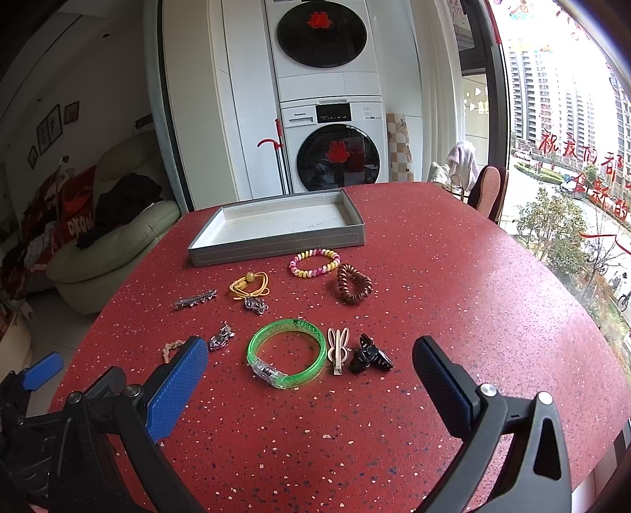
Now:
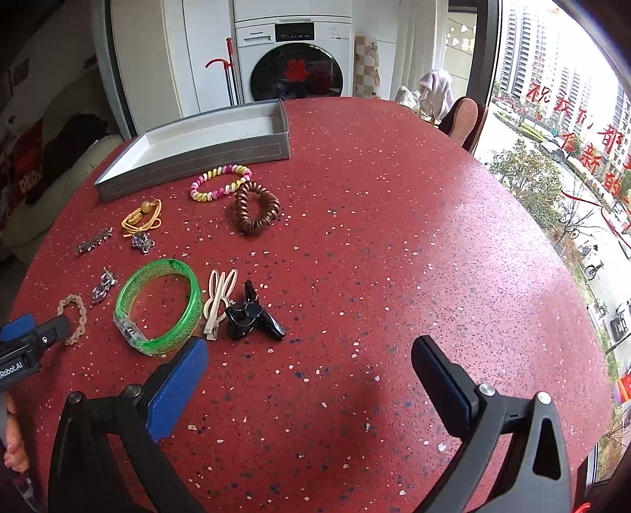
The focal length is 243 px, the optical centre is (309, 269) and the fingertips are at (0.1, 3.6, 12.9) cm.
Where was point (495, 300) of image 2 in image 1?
[522, 334]
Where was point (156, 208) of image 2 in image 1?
[262, 279]
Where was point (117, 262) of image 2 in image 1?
[230, 319]
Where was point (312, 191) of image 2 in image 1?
[389, 271]
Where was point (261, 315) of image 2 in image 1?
[378, 353]
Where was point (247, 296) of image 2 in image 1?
[363, 343]
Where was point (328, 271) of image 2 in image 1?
[411, 327]
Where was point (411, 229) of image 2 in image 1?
[461, 294]
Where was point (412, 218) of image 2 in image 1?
[460, 286]
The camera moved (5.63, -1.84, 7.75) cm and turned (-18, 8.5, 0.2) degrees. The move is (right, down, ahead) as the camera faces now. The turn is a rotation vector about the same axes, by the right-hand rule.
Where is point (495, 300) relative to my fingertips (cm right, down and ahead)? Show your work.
Match in image 1: (522, 334)
Lens distortion: too large to triangulate
Depth ~ 15.0 cm
Right of the camera ~ 14.9 cm
Down from the camera ~ 2.4 cm
Offset = (right, down, depth) - fingertips = (14.9, 2.4, 15.0) - (0.1, 3.6, 12.9) = (14.8, -1.2, 2.1) cm
Between the fingers? no
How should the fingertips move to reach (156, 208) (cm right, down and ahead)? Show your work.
Match in image 1: (262, 279)
Lens distortion: too large to triangulate
Depth ~ 21.6 cm
Right of the camera ~ -16.3 cm
Down from the camera ~ -6.5 cm
Offset = (right, down, depth) - fingertips = (-16.3, -6.5, 21.6) - (0.1, 3.6, 12.9) = (-16.4, -10.1, 8.7) cm
Between the fingers? no
